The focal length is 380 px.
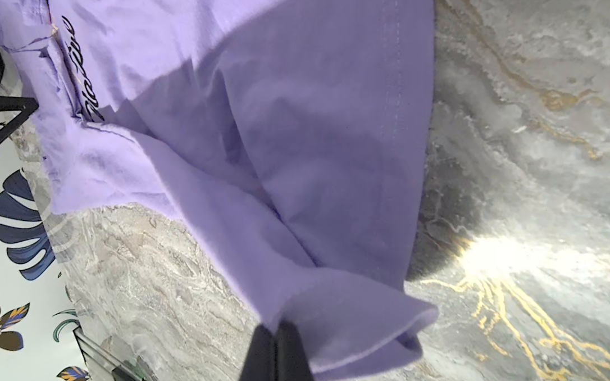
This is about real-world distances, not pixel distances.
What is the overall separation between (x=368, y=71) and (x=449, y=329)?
129 mm

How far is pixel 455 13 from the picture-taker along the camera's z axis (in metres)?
0.147

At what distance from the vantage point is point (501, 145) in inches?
6.24

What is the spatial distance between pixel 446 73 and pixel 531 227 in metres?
0.068

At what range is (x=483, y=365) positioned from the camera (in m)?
0.205

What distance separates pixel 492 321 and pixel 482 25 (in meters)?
0.126

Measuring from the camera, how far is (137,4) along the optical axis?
0.828 ft

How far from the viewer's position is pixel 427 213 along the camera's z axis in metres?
0.191

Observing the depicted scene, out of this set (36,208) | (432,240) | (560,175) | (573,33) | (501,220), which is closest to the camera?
(573,33)

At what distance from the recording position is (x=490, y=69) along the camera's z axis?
0.149 meters

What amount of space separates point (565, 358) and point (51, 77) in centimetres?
49.3

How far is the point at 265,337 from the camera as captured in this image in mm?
92

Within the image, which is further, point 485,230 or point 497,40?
point 485,230

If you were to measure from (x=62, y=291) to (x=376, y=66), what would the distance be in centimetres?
84.4

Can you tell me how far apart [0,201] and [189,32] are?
707mm

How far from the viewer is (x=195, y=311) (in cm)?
39.7

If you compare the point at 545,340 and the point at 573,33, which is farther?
the point at 545,340

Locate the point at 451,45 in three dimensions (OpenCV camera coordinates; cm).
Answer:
(6.0, -5.6, 15.3)

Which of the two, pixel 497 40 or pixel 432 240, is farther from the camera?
pixel 432 240

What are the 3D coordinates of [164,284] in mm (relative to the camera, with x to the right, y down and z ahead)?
(-156, 94, 424)

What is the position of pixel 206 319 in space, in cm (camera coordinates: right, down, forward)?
(-9.7, 11.4, 38.3)

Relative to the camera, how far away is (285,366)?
0.083 meters

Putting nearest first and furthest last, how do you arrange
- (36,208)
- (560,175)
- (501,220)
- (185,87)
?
(560,175) → (501,220) → (185,87) → (36,208)
